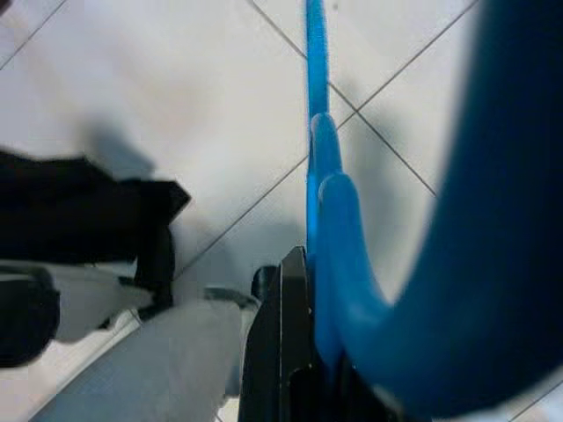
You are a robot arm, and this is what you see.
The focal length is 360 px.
1. Tell me the distance from the viewpoint to point (x=70, y=308).
(A) 824 millimeters (B) 392 millimeters
(B) 392 millimeters
2. Tell me the distance from the viewpoint to point (x=449, y=21).
(A) 1112 millimeters (B) 590 millimeters
(B) 590 millimeters
3. Tell me the distance from the viewpoint to point (x=203, y=267).
(A) 353 millimeters (B) 185 millimeters (C) 675 millimeters (D) 97 millimeters
(C) 675 millimeters
4. Tell me the distance from the viewpoint to point (x=257, y=275).
(A) 327 millimeters (B) 165 millimeters (C) 649 millimeters (D) 83 millimeters
(C) 649 millimeters
